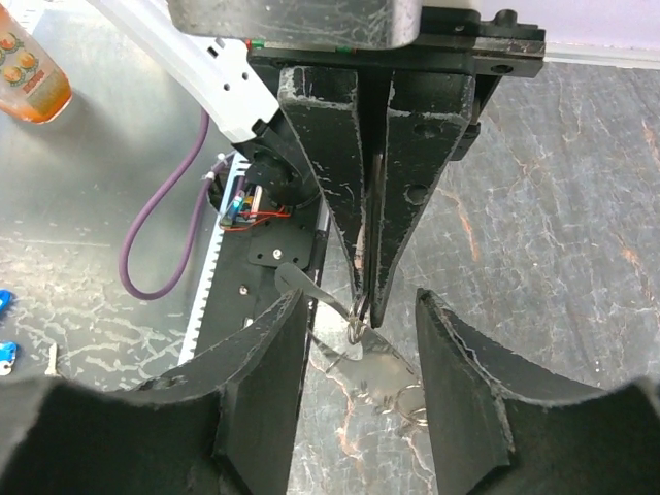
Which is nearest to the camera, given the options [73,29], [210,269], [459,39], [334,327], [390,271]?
[459,39]

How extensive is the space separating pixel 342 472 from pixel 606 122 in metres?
0.50

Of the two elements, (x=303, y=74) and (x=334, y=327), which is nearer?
(x=303, y=74)

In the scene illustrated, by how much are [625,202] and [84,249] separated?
62.0cm

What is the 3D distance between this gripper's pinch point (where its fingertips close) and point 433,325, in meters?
0.04

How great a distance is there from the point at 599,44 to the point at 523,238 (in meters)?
0.34

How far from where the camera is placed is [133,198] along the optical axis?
1.789 ft

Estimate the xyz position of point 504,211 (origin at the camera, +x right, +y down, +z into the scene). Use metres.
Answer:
(0.200, -0.041, 0.494)

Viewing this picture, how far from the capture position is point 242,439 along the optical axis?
0.222ft

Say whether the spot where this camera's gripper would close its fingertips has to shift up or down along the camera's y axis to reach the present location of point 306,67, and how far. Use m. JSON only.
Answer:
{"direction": "up", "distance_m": 0.065}

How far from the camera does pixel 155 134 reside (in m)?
0.58

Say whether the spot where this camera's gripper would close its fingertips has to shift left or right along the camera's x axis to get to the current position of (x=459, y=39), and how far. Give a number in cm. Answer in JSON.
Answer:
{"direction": "right", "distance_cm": 2.4}

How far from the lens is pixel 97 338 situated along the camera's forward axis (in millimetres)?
486

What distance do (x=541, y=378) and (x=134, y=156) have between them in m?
0.58

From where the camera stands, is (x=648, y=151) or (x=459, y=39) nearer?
(x=459, y=39)

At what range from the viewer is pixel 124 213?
539 millimetres

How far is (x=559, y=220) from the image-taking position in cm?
48.3

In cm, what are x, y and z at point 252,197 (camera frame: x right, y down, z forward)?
(-8.9, -5.8, 52.7)

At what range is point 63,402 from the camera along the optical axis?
0.04 meters

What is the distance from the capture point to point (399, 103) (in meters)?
0.12

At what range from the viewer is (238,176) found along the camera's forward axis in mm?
543

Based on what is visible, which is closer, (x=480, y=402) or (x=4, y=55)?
(x=480, y=402)

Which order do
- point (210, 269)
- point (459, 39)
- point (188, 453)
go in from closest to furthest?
point (188, 453) < point (459, 39) < point (210, 269)

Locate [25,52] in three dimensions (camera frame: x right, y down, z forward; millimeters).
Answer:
(-339, -218, 523)

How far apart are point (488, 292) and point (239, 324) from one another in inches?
10.41

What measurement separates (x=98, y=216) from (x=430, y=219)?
386mm

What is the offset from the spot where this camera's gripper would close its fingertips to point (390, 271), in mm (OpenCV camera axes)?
(15, -7, 33)
